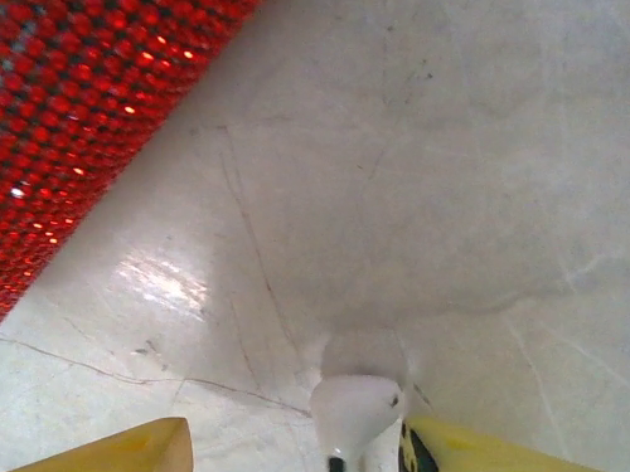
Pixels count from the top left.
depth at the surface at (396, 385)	0.092 metres
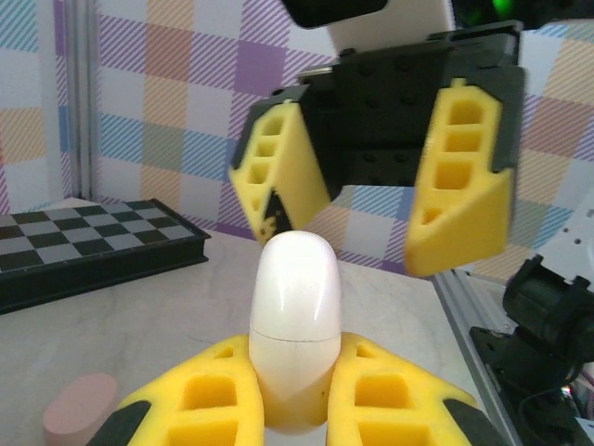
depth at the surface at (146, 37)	0.668 metres
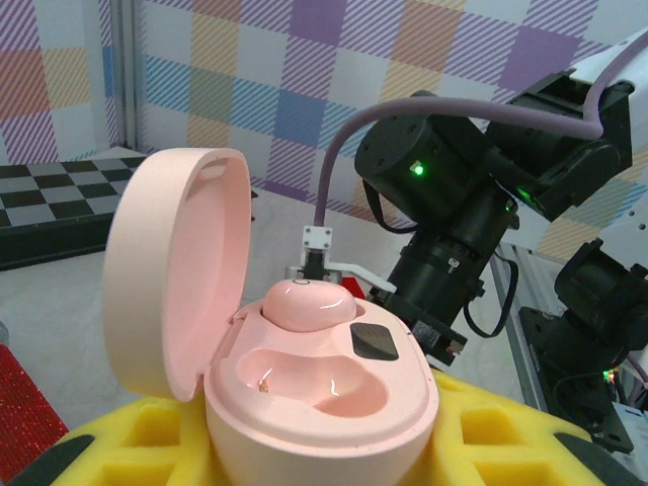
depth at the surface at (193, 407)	0.074 metres
